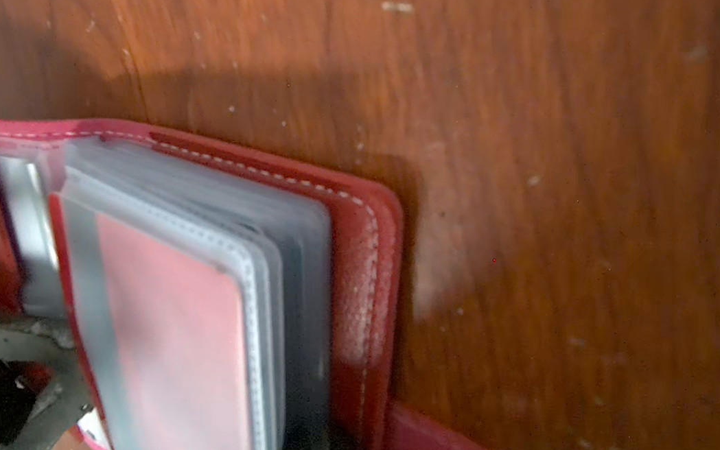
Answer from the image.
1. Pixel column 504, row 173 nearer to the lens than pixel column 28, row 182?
Yes.
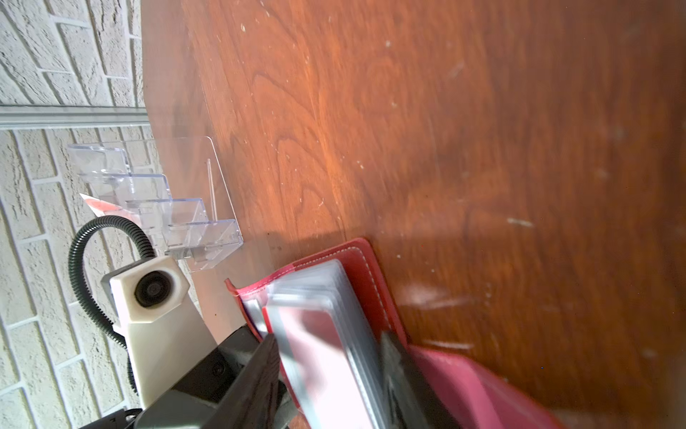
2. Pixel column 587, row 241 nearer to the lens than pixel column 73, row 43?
Yes.
